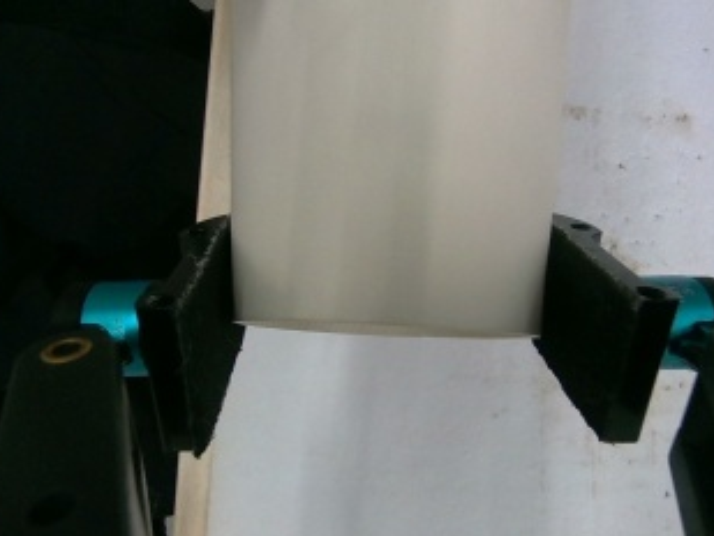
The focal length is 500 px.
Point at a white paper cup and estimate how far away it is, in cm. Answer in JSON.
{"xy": [396, 93], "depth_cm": 6.5}
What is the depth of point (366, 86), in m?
0.065
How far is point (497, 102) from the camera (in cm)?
6.7
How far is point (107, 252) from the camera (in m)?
0.367
